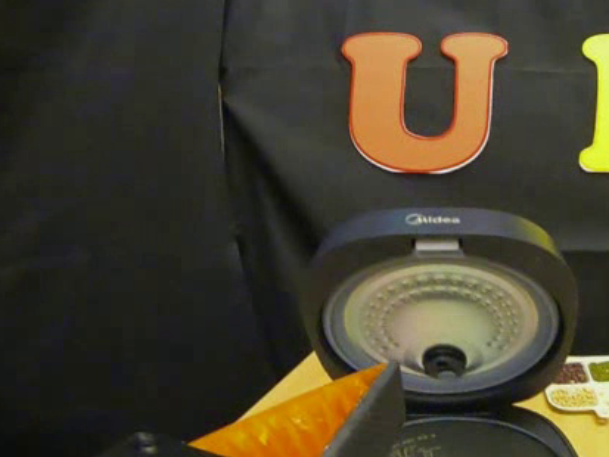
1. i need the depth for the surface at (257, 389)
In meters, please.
1.110 m.
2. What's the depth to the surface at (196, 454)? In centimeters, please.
9.7 cm.
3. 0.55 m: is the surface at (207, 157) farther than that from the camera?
Yes.
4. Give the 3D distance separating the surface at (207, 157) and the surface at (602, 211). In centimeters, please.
79.1 cm.
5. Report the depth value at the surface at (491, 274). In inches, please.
12.8 in.
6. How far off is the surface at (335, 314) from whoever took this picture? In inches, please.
14.8 in.
